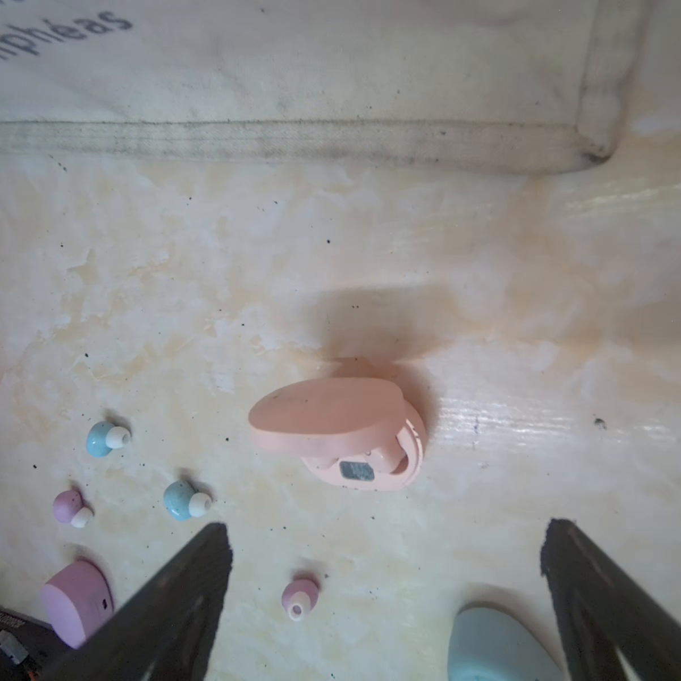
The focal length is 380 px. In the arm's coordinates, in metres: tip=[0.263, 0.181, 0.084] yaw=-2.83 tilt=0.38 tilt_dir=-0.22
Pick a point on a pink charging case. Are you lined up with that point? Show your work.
Pink charging case: at (344, 436)
Where the gripper would land: (442, 409)
Error right in the image ≈ -0.022 m
Error up in the image ≈ 0.011 m (measured in the arm's xy plane; from this camera angle, the point appears below the landing spot)
Image right, in the arm's axes = (cos(yaw), sin(yaw)) = (cos(-2.83), sin(-2.83)) = (-0.952, -0.307)
Image up, in the arm's axes = (-sin(yaw), cos(yaw)) = (0.307, -0.952)
Move = error right × image right + error up × image up = -0.022 × (-0.952, -0.307) + 0.011 × (0.307, -0.952) = (0.024, -0.004) m
Goal = tip + move = (0.263, 0.181) + (0.024, -0.004) = (0.287, 0.177) m
Length of the move = √(0.024² + (-0.004)²) = 0.024 m
Lined up (within 0.02 m)? 0.024 ≥ 0.02, so no
